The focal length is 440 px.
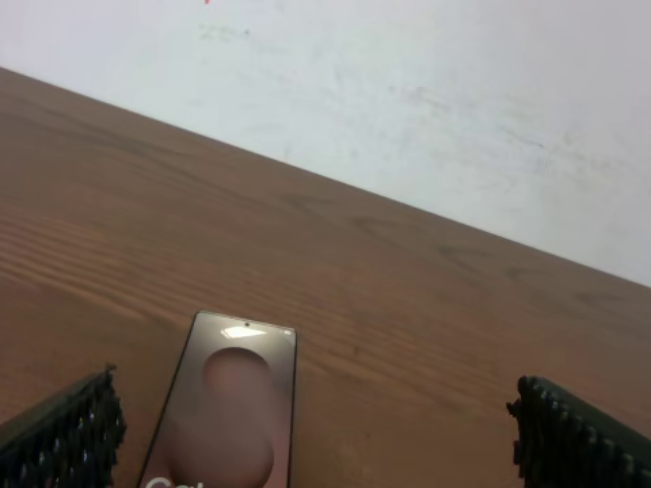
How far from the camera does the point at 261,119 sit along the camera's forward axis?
590 millimetres

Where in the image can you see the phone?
(229, 405)

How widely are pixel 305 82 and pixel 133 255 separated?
32.4cm

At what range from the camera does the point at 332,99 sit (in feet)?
1.873

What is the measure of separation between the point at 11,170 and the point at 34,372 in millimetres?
236

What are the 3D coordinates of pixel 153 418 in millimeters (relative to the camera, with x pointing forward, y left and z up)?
(253, 98, -100)

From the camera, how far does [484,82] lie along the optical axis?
1.793 ft

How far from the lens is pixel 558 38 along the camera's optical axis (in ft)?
1.692

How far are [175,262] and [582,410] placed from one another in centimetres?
34.0

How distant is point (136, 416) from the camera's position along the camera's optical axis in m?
0.250

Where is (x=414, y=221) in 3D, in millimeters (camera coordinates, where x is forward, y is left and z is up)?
(594, -120, 30)

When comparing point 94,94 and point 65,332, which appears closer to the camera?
point 65,332

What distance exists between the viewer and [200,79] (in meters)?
0.569

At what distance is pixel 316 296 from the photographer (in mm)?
395

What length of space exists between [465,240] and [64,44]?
1.903 ft

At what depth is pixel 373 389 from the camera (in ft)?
1.064

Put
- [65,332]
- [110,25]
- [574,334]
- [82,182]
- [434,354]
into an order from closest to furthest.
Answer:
[65,332] → [434,354] → [82,182] → [574,334] → [110,25]

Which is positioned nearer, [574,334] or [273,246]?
[273,246]
